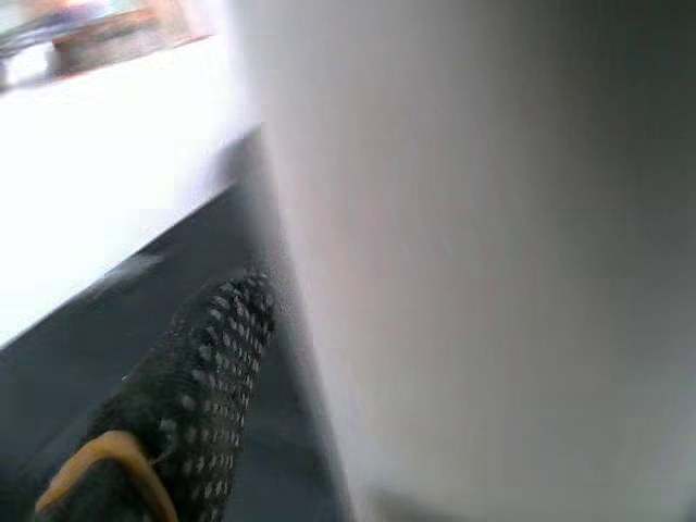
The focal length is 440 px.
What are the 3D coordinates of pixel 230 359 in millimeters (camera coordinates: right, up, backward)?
(-19, -16, -69)

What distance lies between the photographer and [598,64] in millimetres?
98

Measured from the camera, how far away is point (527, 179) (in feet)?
0.36

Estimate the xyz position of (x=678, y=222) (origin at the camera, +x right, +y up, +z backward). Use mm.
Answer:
(77, 8, -102)

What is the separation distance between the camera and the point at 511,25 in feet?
0.44

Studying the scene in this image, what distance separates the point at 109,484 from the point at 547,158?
10.6 centimetres

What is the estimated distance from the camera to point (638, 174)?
9.9 centimetres

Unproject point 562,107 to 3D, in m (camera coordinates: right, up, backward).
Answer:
(0.049, 0.034, -0.100)

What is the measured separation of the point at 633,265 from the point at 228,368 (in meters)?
0.10

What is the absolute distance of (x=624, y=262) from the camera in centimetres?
11.2

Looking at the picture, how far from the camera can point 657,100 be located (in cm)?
9.1

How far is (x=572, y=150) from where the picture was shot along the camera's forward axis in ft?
0.34

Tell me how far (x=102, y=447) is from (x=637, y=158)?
114 mm

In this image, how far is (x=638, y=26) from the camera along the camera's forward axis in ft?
0.28

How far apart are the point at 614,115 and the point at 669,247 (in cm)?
3.6

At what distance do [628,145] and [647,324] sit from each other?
0.160 ft

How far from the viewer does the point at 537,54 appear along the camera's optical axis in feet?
0.44
